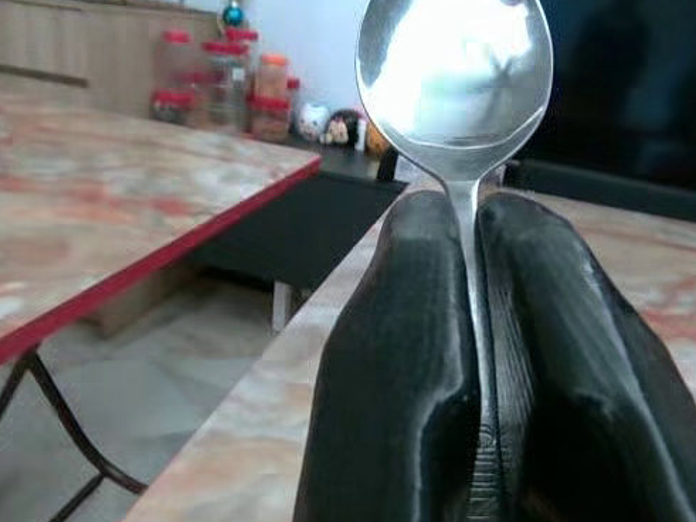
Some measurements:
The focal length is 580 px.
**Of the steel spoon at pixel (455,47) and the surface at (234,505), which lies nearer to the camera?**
the steel spoon at pixel (455,47)

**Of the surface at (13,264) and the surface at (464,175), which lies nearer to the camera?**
the surface at (464,175)

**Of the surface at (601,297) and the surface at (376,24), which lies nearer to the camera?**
the surface at (601,297)

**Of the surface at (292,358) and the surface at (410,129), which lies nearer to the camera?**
the surface at (410,129)

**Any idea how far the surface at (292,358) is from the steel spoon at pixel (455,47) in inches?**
12.0 inches

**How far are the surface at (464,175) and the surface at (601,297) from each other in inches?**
1.9 inches

